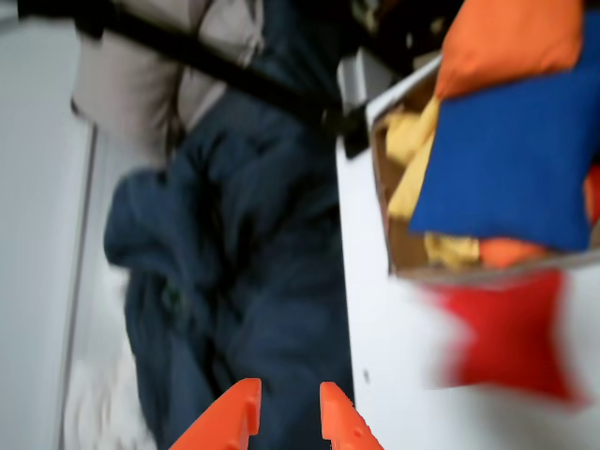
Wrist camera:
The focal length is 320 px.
### Kindly provide the distance between pixel (x=288, y=347) and pixel (x=374, y=269). (in cm)
20.4

### In this picture, how far from the camera is pixel (x=446, y=353) in cm?
30.7

### How far is the cardboard wall at (x=469, y=272) away from the blurred red square at (x=511, y=337) in cm?
8.7

### I need to know: is the blurred red square at (x=511, y=337) over 40 cm from the camera?
No.

### What's the range from the camera to pixel (x=374, y=269) in cm?
38.1

